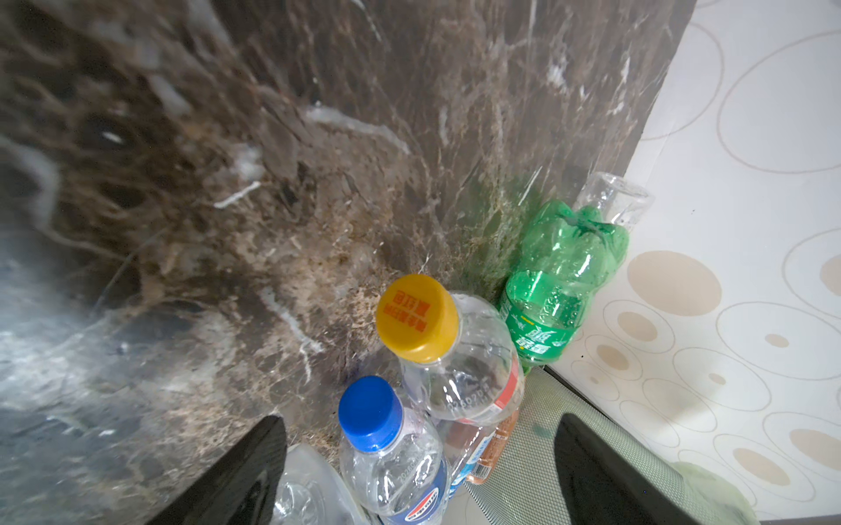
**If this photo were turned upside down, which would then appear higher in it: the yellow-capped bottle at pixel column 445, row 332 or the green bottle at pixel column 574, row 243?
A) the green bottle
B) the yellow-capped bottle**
B

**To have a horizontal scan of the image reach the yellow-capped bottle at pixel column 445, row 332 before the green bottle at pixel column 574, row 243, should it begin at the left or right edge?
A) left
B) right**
A

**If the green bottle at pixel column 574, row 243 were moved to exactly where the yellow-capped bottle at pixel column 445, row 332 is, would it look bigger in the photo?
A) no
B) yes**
B

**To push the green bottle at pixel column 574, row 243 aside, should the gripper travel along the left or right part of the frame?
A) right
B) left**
A

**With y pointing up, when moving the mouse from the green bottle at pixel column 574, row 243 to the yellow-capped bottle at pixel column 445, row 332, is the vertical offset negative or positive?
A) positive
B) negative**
B

